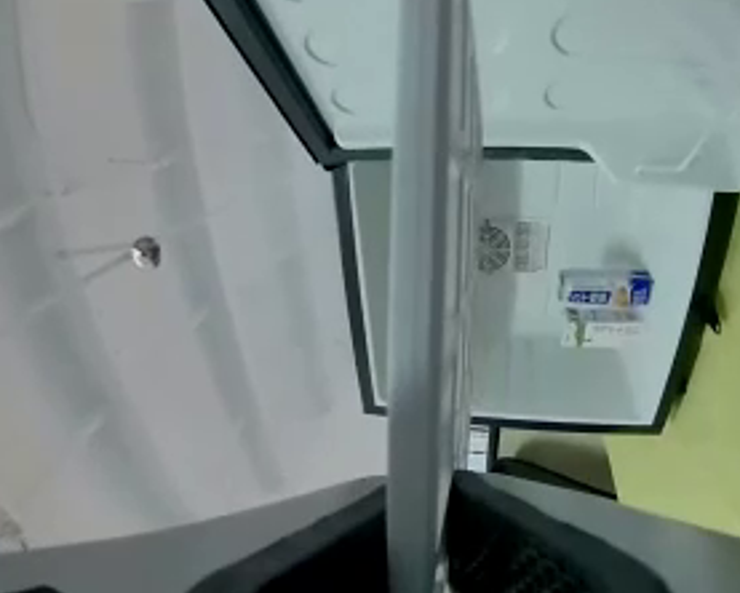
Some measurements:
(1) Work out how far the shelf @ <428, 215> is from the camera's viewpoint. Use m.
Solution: 0.073 meters.
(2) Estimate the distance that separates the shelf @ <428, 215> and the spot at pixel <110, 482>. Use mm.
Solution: 3431 millimeters.
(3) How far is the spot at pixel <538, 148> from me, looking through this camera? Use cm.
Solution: 32.9 centimeters.
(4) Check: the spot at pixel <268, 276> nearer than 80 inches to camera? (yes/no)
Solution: No.
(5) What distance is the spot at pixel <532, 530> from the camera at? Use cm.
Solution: 7.1 centimeters.
